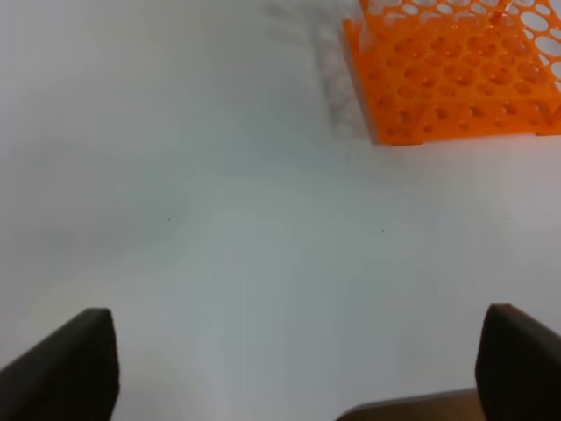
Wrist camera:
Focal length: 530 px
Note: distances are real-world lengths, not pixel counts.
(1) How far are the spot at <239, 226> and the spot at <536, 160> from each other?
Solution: 0.268 meters
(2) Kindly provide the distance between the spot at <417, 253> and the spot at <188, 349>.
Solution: 0.176 meters
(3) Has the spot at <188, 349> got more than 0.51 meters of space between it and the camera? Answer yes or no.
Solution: No
